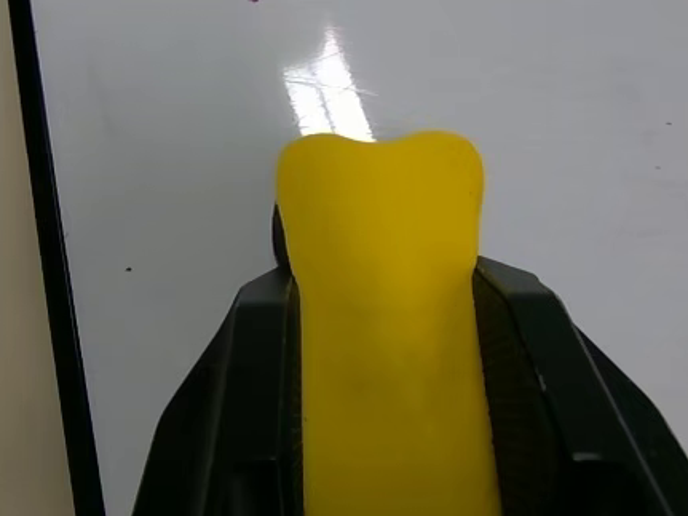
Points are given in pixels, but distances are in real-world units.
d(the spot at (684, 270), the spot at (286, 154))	3.2 inches
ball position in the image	not in this picture
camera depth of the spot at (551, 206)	4.9 inches
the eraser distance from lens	3.4 inches
